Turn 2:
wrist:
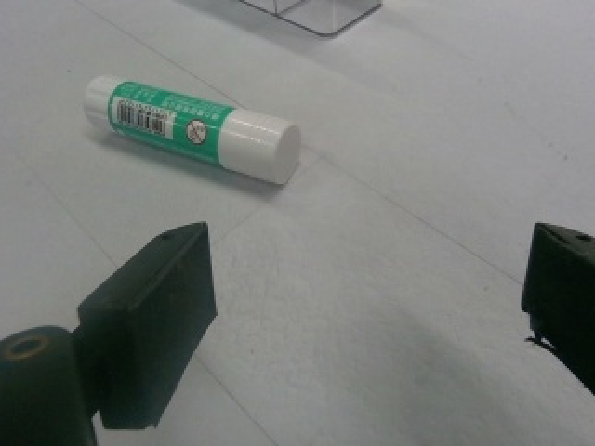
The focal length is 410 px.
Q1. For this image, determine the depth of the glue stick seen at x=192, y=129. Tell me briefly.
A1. 167 millimetres, roughly.

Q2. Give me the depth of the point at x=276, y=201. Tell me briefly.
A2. 170 millimetres from the camera.

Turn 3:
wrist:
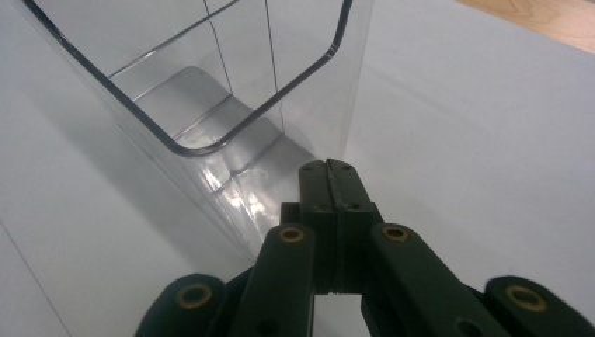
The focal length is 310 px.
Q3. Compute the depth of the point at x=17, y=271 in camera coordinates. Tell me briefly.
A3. Close to 133 millimetres.

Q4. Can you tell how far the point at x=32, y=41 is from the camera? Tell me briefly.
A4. Roughly 216 millimetres from the viewpoint.

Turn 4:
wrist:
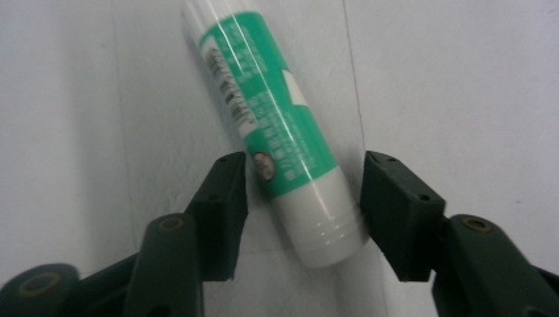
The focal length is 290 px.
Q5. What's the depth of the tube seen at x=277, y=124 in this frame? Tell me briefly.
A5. 85 millimetres from the camera.

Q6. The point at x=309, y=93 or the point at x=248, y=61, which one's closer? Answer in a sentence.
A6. The point at x=248, y=61 is nearer.

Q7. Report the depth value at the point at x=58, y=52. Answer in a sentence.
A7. The camera is 108 millimetres from the point at x=58, y=52.

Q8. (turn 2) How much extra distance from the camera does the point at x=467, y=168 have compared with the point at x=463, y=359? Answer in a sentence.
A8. I'd say 46 millimetres.

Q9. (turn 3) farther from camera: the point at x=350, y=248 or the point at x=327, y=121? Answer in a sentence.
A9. My answer is the point at x=327, y=121.

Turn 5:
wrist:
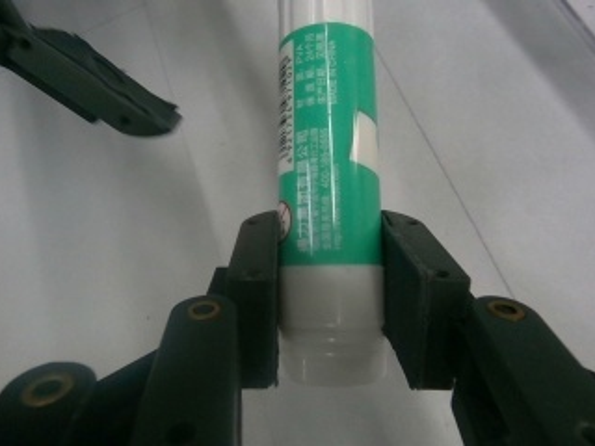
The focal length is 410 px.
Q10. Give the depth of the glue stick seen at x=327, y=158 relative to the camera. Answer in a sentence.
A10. It's 77 millimetres away.

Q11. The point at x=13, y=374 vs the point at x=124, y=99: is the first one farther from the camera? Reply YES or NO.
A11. YES.

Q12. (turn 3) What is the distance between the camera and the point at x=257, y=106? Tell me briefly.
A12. 180 millimetres, roughly.

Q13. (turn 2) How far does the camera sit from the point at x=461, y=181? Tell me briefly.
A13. 167 millimetres, roughly.

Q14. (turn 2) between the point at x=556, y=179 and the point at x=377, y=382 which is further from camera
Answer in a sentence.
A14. The point at x=556, y=179 is deeper.

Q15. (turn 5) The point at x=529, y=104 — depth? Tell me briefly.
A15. Estimated at 151 millimetres.

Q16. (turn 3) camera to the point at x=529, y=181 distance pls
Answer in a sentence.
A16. It's 146 millimetres away.

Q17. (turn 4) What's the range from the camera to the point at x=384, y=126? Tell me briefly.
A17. 113 millimetres or so.

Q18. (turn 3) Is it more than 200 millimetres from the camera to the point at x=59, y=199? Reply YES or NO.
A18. NO.

